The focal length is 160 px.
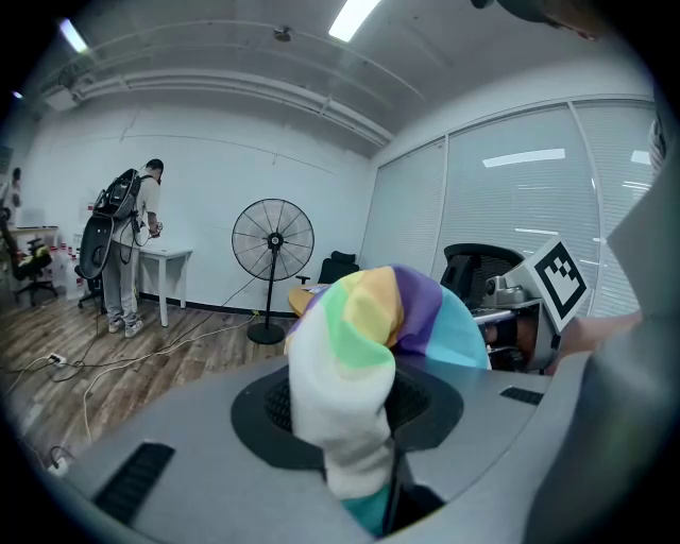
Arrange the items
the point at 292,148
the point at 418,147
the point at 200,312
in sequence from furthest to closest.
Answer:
1. the point at 292,148
2. the point at 200,312
3. the point at 418,147

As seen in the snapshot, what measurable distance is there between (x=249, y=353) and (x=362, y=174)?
8.692ft

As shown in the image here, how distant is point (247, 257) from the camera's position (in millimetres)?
1327

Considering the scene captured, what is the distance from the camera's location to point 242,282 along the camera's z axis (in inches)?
70.19

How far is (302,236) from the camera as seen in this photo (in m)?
1.48

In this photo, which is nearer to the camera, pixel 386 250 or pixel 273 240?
pixel 273 240

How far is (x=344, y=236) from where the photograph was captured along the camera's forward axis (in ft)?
7.28

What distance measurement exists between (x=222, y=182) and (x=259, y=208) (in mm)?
837

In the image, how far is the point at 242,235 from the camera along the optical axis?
127.2 centimetres

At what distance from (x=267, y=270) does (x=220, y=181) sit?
1.26m

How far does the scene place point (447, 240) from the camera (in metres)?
1.06

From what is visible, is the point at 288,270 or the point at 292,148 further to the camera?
the point at 292,148

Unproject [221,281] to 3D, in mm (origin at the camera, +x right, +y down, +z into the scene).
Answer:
(-1431, 124, 1670)

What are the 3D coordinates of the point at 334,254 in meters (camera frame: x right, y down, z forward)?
(-0.086, -0.219, 2.136)

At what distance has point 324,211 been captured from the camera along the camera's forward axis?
205.2cm

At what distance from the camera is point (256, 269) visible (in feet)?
4.55

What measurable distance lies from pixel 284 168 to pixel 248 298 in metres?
1.69
